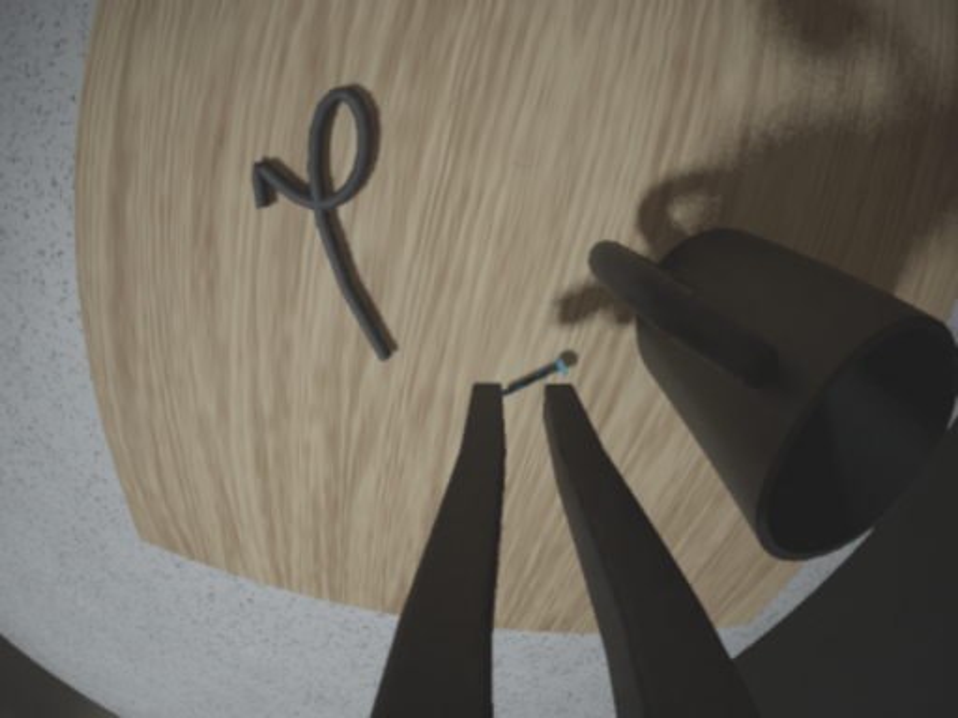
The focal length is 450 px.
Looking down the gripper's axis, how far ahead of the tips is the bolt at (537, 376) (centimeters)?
3.4cm
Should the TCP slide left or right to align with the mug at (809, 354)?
Right
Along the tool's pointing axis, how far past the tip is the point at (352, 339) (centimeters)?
3.7cm
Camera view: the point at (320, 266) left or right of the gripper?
Left
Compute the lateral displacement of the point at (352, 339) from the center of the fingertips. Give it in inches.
2.3in to the left
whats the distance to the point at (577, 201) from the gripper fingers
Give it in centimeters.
6.6cm
